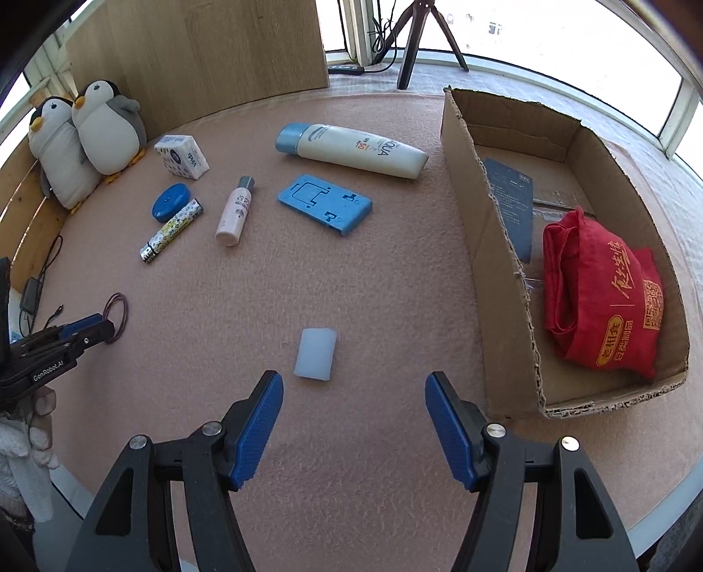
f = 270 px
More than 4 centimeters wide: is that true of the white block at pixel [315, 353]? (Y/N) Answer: N.
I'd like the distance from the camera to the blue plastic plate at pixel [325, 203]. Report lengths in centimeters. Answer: 20.1 centimeters, roughly.
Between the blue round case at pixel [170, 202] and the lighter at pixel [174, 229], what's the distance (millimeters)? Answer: ~44 millimeters
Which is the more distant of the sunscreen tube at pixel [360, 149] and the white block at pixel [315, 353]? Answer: The farther one is the sunscreen tube.
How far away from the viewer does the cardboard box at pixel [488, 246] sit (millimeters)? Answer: 133 millimeters or so.
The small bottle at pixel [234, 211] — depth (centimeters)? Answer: I'd say 19.7 centimeters.
